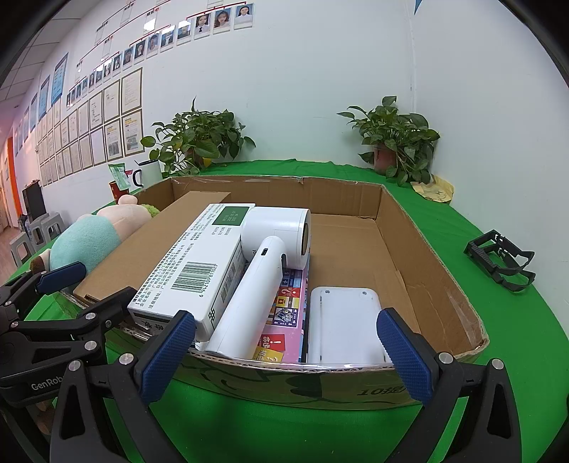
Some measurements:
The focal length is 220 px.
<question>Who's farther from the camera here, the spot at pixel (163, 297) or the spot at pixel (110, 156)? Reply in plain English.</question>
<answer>The spot at pixel (110, 156) is further.</answer>
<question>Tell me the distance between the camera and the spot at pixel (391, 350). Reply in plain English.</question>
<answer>0.08 m from the camera.</answer>
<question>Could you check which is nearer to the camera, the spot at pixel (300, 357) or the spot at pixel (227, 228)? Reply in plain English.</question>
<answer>Pretty sure it's the spot at pixel (300, 357).</answer>
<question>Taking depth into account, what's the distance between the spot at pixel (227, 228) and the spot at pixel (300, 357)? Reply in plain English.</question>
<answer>Approximately 0.13 m.</answer>
